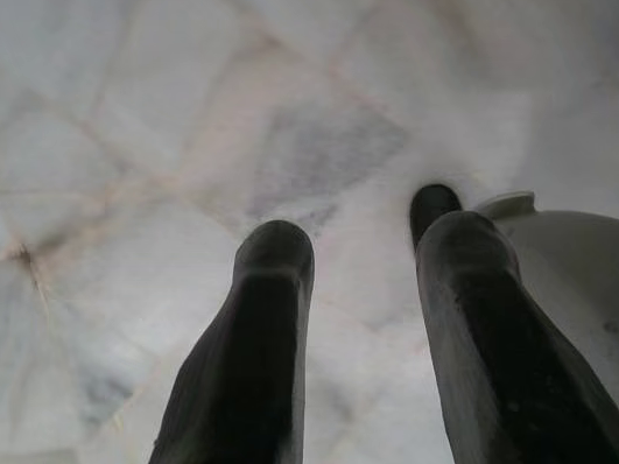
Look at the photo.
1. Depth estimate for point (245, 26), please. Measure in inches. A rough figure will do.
Roughly 23 inches.
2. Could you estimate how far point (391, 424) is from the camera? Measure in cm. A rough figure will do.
Roughly 63 centimeters.
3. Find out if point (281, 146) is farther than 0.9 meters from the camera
No.
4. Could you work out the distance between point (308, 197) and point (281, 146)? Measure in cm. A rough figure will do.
Roughly 7 centimeters.
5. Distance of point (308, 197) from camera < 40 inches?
Yes.
